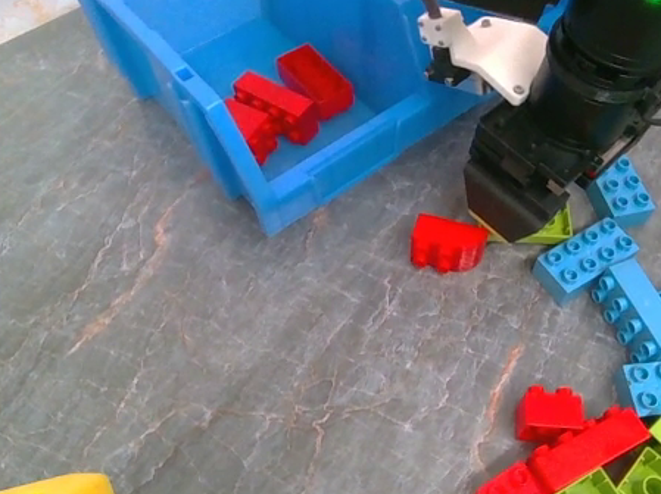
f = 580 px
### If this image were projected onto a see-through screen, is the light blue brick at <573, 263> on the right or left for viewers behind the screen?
Left

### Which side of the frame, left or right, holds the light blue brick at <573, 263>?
Right

